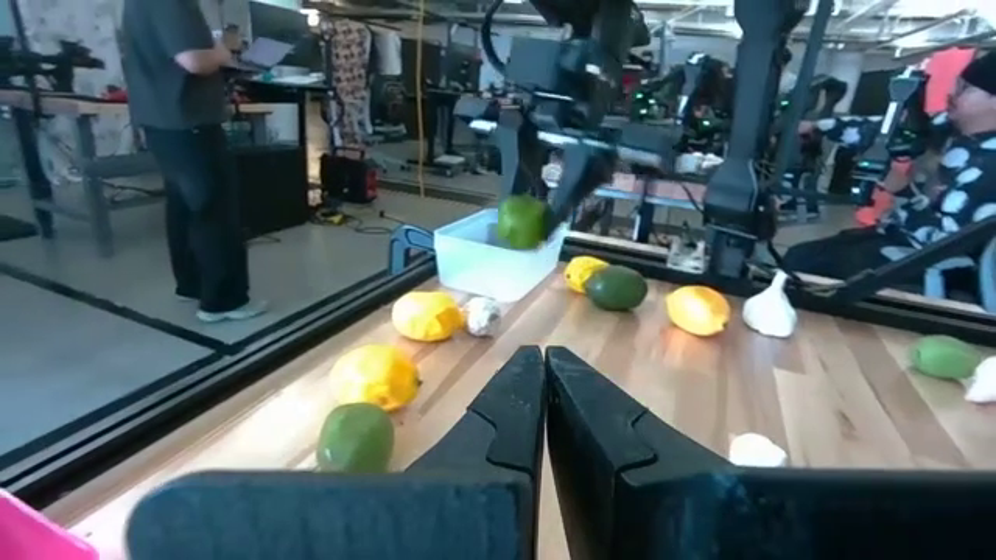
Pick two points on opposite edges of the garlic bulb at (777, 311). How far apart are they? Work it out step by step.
Physical size ≈ 5.4 cm
Edges: (760, 293), (794, 329)
Size in pixels = √((794 − 760)² + (329 − 293)²) = 50 px
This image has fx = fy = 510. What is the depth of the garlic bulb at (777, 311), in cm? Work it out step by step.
Distance = focal length × physical size / size in pixels = 510 × 5.4 / 50 = 55.1 cm
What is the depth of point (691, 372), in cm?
48.7
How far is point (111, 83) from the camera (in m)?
3.137
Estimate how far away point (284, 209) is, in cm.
365.0
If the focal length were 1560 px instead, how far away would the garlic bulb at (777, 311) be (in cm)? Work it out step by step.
Distance = focal length × physical size / size in pixels = 1560 × 5.4 / 50 = 168.5 cm
